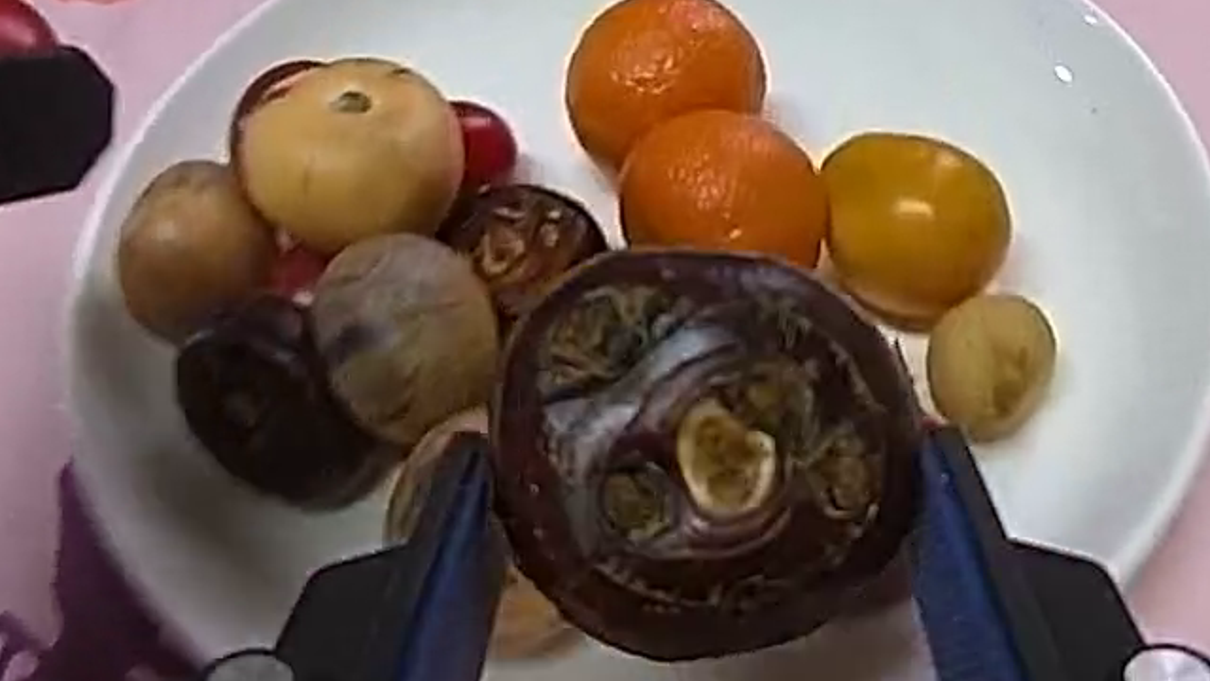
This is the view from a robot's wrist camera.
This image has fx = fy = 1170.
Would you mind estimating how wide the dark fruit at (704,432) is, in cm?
4.2

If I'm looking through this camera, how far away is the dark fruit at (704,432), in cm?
10.8

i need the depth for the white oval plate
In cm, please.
31.1

